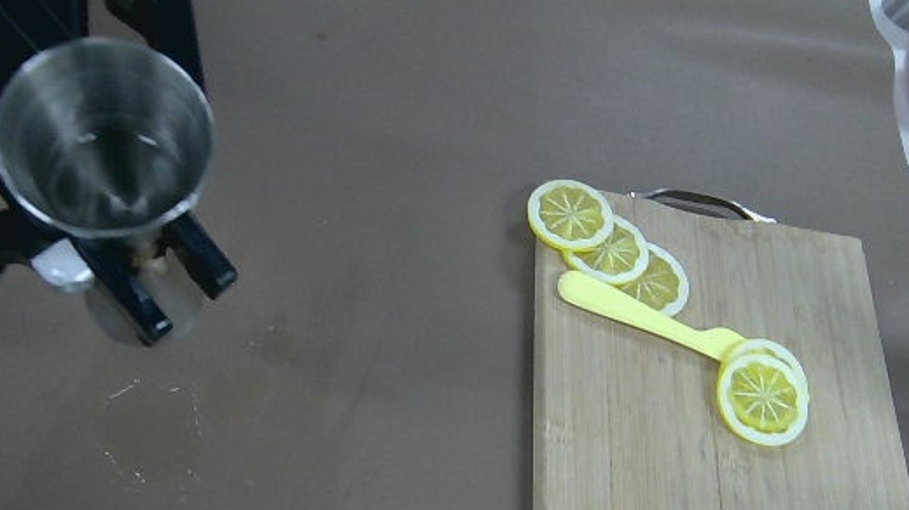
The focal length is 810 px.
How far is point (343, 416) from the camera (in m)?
0.476
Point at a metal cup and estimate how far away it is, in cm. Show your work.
Position in the image: (102, 126)
Endpoints: (77, 236), (125, 43)
Size in the image = sqrt((125 - 77)^2 + (236 - 43)^2) = 199 px
Physical size ≈ 5.0 cm
Distance = focal length * physical size / size in the image = 810 * 5.0 / 199 = 20.4 cm
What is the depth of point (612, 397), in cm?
49.1
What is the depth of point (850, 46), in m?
0.698
